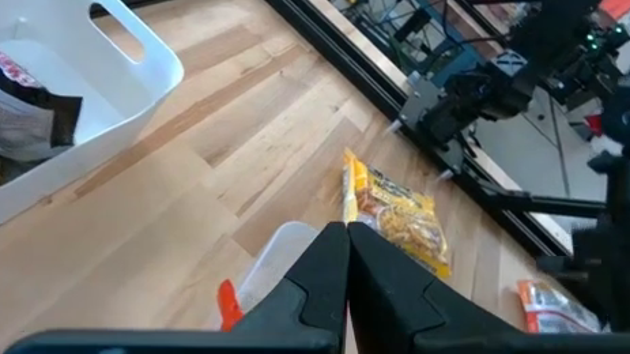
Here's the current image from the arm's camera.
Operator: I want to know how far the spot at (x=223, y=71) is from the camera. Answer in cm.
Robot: 49 centimeters.
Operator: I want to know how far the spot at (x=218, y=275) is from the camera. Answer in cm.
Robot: 34 centimeters.
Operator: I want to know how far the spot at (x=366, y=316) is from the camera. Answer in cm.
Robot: 8 centimeters.
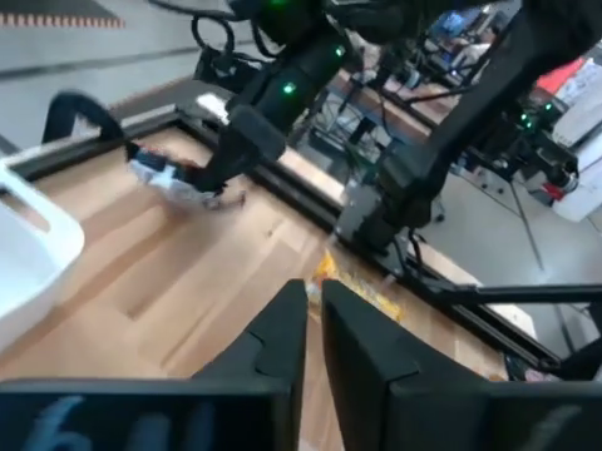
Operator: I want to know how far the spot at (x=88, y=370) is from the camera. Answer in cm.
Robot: 31 centimeters.
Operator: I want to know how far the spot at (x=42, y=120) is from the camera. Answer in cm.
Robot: 181 centimeters.
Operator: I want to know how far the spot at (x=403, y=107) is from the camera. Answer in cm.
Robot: 162 centimeters.
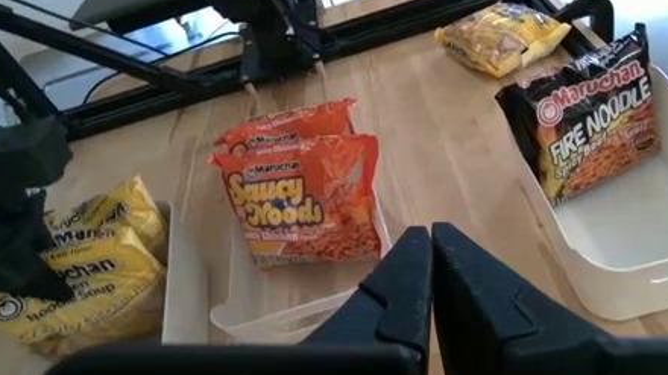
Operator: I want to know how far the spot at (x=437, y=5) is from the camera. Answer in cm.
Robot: 73 centimeters.
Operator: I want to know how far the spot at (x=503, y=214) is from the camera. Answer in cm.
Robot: 44 centimeters.
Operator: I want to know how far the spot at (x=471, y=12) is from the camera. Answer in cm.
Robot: 70 centimeters.
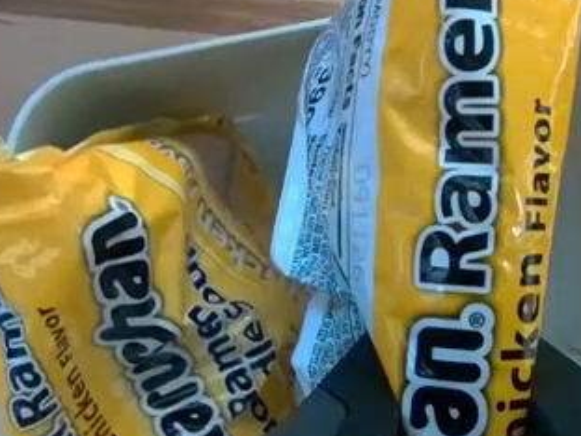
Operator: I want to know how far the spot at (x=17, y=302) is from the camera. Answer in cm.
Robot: 13 centimeters.
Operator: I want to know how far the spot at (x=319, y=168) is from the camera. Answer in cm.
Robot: 10 centimeters.
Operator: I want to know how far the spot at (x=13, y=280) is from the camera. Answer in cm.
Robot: 13 centimeters.
